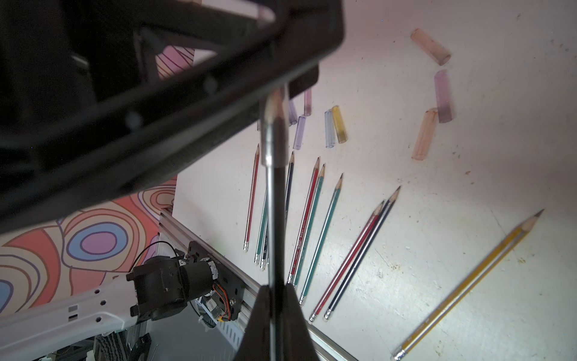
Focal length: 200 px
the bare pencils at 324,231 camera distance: 281 mm
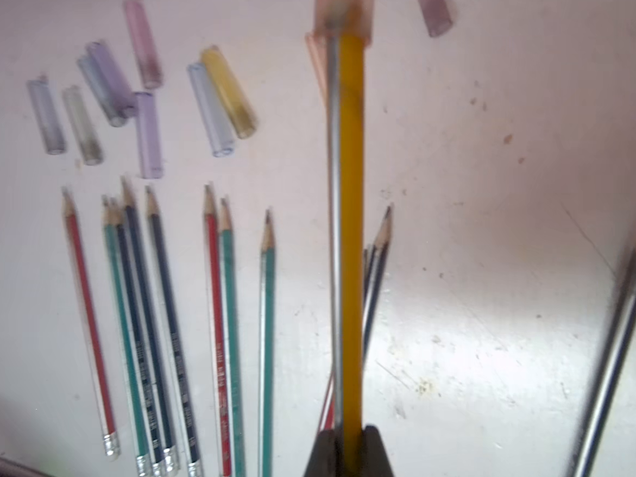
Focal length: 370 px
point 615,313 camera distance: 133 mm
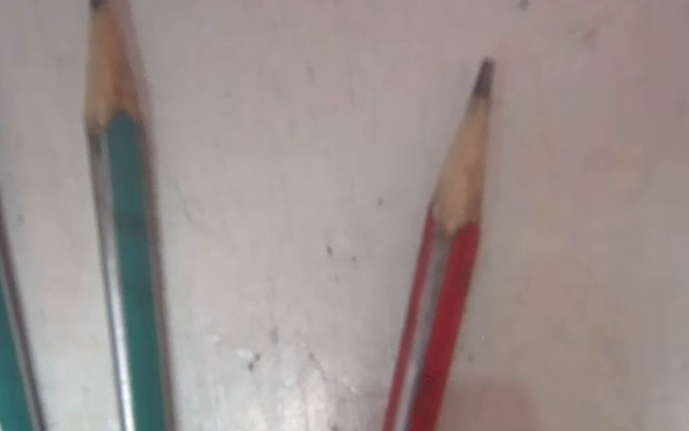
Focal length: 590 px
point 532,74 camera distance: 73 mm
